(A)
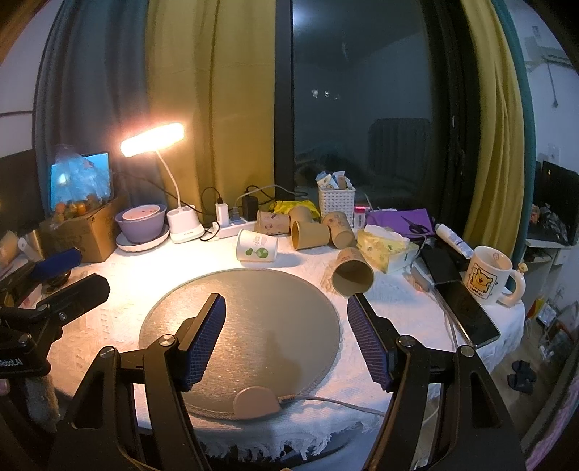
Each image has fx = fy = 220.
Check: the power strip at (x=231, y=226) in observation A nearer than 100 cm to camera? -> yes
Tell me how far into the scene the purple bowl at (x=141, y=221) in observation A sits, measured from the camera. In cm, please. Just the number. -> 50
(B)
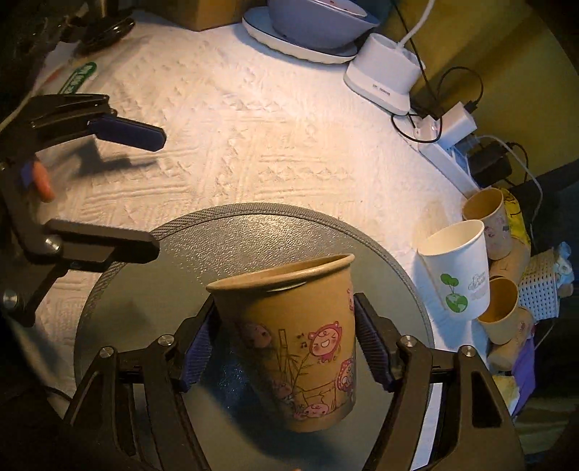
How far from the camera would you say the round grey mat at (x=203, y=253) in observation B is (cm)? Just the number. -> 14
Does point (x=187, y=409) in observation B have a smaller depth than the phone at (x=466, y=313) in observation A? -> yes
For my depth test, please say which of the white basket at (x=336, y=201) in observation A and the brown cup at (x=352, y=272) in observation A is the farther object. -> white basket
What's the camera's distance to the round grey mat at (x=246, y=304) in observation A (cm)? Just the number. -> 36
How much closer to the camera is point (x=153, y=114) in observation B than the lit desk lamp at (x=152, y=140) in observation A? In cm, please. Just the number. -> 25
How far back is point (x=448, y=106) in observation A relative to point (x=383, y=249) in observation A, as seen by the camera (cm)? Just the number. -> 30
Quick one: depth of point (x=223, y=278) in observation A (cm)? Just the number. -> 43
